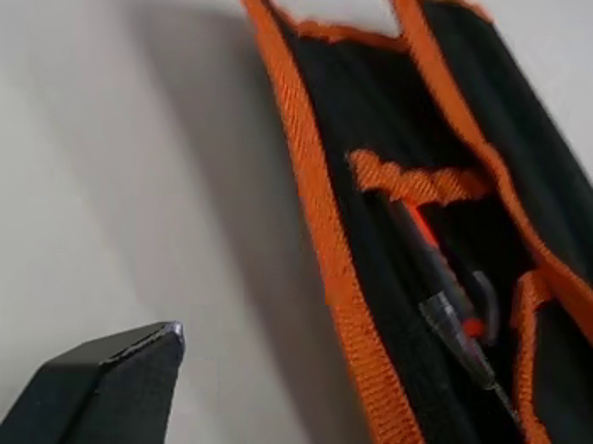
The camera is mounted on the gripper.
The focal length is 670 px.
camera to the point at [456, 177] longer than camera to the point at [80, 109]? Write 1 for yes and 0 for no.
1
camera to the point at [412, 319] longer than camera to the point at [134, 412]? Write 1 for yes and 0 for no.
1
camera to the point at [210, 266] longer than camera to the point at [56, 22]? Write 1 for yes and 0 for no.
0
